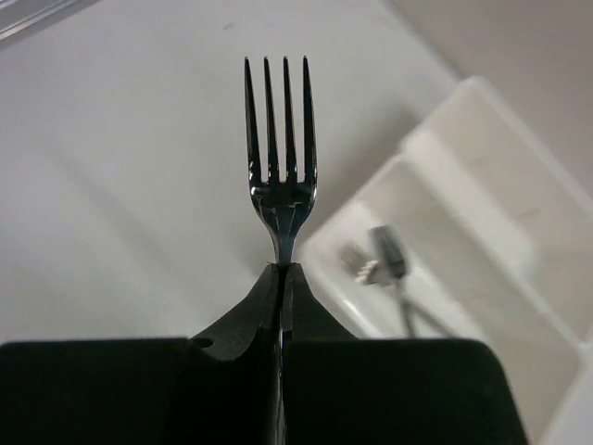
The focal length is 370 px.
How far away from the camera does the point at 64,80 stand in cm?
35.3

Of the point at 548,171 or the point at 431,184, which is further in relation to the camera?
the point at 548,171

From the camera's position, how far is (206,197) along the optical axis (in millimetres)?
364

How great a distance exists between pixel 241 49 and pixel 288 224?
34.2 cm

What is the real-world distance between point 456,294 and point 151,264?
1.052 feet

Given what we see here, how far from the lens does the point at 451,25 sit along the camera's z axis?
47.5 centimetres

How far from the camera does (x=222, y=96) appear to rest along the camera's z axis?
1.288ft

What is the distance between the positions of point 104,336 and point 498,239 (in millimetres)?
436

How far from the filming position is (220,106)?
1.279 feet

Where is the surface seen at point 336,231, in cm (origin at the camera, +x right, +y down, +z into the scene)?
(4.0, 0.6, 38.6)

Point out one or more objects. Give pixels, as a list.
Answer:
- silver fork [277, 184]

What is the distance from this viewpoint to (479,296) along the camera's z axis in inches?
15.61

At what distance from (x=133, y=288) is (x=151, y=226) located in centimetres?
5.9

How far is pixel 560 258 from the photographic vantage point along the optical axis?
1.485ft

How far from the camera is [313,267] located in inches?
14.70

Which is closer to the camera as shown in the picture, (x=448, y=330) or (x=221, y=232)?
(x=221, y=232)

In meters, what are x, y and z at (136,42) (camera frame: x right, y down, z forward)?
(-0.170, -0.193, 0.381)

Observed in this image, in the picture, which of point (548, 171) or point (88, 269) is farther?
point (548, 171)
